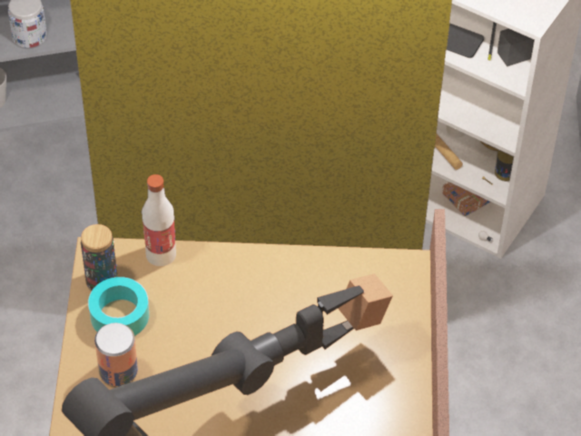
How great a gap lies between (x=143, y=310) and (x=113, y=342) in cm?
14.1

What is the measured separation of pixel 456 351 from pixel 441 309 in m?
0.919

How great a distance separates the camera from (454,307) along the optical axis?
420.1 centimetres

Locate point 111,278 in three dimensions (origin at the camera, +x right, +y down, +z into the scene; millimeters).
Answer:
(-348, 117, 3353)

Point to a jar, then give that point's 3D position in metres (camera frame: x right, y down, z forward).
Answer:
(98, 255), at (-0.365, 0.072, 3.280)

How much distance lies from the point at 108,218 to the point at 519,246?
1090mm

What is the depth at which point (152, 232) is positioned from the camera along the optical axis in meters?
3.343

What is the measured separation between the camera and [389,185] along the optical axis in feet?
12.182

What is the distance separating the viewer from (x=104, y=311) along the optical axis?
3356 mm

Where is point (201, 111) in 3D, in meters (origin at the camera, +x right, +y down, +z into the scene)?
(-0.182, -0.219, 3.547)

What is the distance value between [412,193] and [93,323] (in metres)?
0.807

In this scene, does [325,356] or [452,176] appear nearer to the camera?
[325,356]

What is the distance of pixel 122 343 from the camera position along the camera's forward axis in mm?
3178

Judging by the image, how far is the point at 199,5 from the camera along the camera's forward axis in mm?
3308

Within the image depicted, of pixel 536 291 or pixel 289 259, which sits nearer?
pixel 289 259

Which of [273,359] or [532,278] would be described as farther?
[532,278]

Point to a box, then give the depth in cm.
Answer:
[367,302], 316.6 cm

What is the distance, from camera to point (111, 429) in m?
2.723

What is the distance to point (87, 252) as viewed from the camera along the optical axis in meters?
3.282
